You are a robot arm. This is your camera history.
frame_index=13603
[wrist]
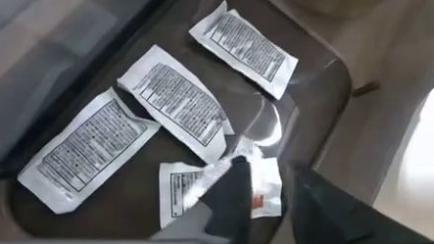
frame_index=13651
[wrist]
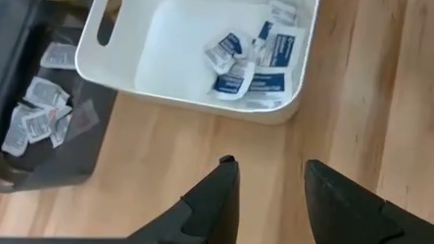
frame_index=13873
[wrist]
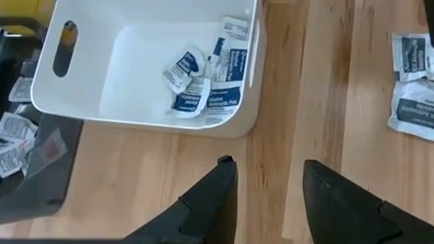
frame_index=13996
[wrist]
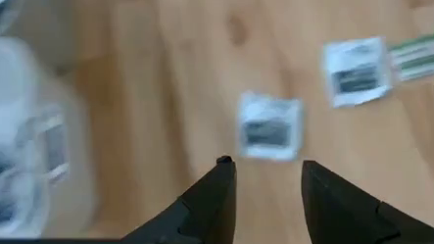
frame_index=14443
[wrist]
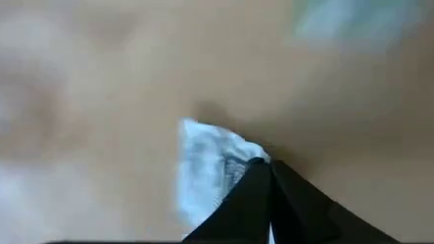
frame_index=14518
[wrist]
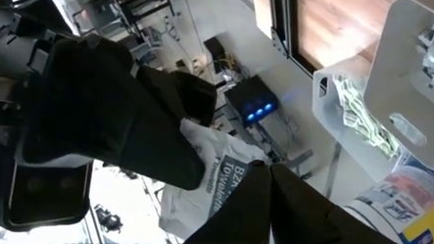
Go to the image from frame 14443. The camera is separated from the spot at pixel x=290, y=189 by 80 mm.
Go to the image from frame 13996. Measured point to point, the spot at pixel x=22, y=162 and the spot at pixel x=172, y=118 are 127 mm apart.
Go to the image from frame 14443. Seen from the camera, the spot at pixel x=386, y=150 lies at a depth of 88 mm.
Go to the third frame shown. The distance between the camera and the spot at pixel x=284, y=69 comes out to 307 mm.
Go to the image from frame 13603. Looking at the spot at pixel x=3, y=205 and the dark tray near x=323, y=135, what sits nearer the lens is the spot at pixel x=3, y=205.
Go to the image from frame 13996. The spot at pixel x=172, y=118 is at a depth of 275 mm.
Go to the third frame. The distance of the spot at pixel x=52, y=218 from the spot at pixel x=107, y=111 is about 127 mm.
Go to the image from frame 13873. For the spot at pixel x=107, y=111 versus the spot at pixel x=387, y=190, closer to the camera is the spot at pixel x=387, y=190.
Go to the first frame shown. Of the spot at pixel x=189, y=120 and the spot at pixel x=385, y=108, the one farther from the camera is the spot at pixel x=385, y=108.
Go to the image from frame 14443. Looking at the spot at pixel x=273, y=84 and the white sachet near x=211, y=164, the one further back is the white sachet near x=211, y=164.
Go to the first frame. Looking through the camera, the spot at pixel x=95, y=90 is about 154 mm away.
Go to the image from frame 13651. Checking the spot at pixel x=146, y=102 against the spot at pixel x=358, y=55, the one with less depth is the spot at pixel x=358, y=55.
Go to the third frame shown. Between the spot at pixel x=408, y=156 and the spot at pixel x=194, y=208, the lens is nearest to the spot at pixel x=194, y=208.
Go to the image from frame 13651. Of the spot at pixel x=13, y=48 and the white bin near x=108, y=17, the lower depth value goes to the white bin near x=108, y=17.
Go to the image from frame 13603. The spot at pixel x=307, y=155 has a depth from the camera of 179 mm.
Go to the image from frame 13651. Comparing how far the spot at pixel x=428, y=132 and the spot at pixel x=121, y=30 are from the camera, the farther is the spot at pixel x=121, y=30.
